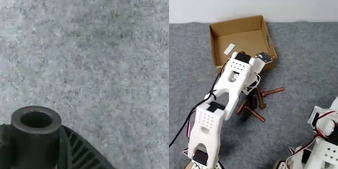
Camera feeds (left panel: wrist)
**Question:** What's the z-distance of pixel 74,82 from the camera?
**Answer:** about 25.1 centimeters

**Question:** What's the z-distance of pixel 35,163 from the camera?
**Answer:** about 11.9 centimeters

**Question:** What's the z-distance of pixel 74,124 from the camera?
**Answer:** about 25.0 centimeters

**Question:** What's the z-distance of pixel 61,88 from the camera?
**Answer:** about 25.0 centimeters

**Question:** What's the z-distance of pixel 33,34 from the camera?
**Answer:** about 25.0 centimeters

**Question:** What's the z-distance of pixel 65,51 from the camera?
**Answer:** about 25.2 centimeters

